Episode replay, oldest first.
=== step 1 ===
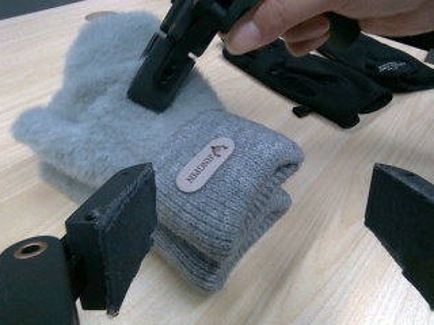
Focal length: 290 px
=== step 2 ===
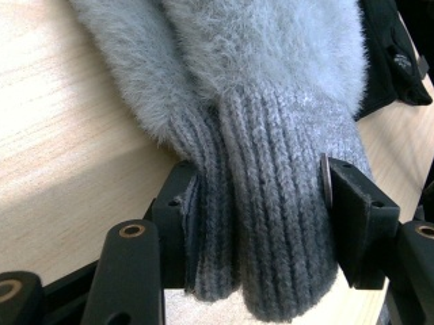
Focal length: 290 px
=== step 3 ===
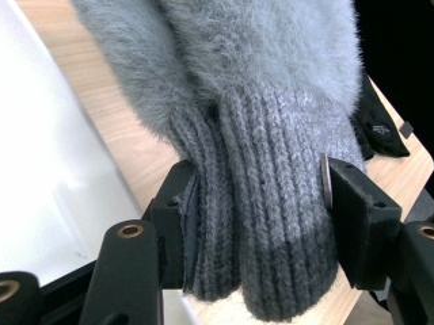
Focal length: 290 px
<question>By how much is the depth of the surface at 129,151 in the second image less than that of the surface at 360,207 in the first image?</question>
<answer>9 centimeters.</answer>
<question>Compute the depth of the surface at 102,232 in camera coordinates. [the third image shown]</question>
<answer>22 centimeters.</answer>
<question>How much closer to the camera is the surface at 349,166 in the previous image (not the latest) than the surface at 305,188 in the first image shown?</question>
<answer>14 centimeters.</answer>
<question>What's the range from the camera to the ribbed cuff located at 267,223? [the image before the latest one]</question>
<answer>8 centimeters.</answer>
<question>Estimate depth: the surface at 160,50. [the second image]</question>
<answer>10 centimeters.</answer>
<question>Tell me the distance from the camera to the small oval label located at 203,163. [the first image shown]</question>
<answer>15 centimeters.</answer>
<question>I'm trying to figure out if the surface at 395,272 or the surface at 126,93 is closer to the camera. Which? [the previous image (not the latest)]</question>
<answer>The surface at 395,272.</answer>
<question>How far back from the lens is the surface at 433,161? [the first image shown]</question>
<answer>25 centimeters.</answer>
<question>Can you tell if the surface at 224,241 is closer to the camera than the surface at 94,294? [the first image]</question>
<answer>No.</answer>
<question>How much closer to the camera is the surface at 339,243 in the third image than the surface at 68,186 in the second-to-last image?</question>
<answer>2 centimeters.</answer>
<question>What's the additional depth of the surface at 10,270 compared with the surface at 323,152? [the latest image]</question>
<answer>10 centimeters.</answer>
